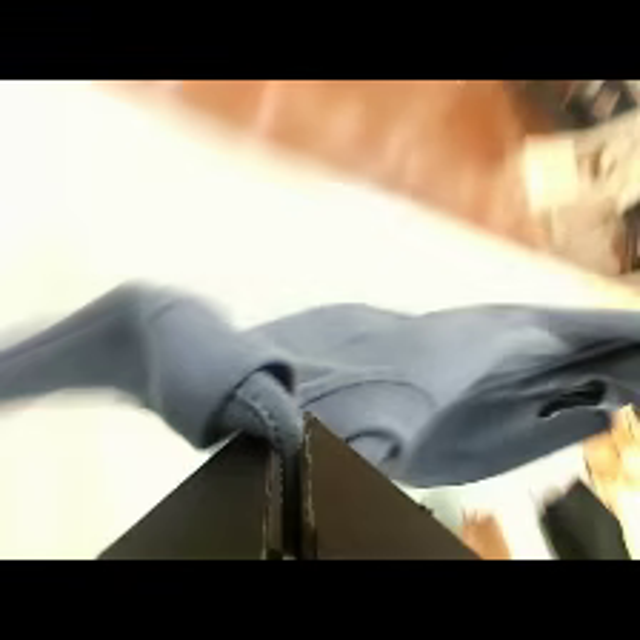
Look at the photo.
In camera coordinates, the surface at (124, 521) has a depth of 544 millimetres.
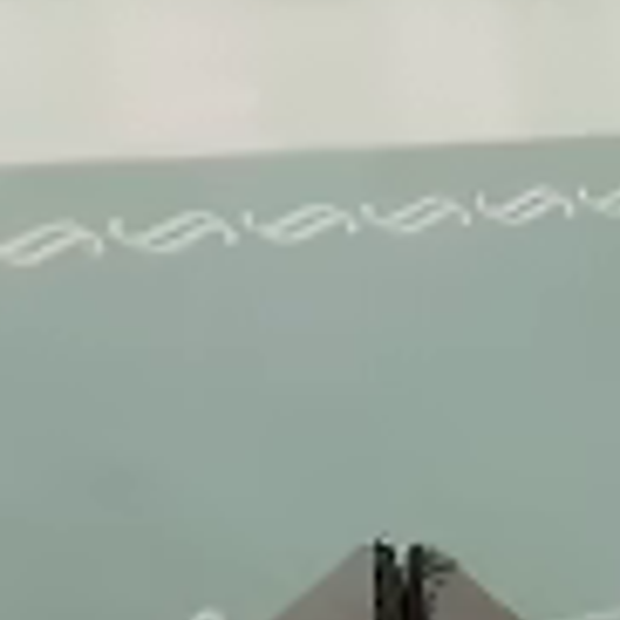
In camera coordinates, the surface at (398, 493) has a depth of 415 millimetres.
